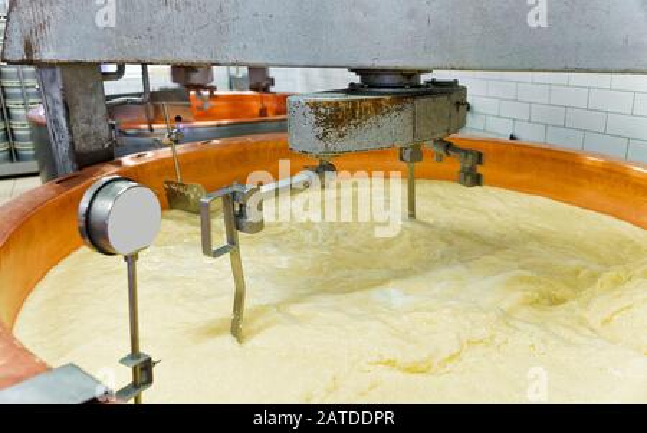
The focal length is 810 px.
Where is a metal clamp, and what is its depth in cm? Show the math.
Location: (465, 161)
Edge pixels: (436, 140), (482, 180)
Span in pixels = sqrt((482 - 436)^2 + (180 - 140)^2) = 61 px
Actual span ≈ 19.5 cm
Depth = focal length * actual span / span in pixels = 810 * 19.5 / 61 = 258.9 cm
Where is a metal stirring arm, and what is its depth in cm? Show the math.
Location: (245, 223)
Edge pixels: (232, 333), (256, 187)
Span in pixels = sqrt((256 - 232)^2 + (333 - 187)^2) = 148 px
Actual span ≈ 39.0 cm
Depth = focal length * actual span / span in pixels = 810 * 39.0 / 148 = 213.4 cm
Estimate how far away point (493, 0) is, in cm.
171.1
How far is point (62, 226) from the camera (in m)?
2.801
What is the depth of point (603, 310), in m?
2.259
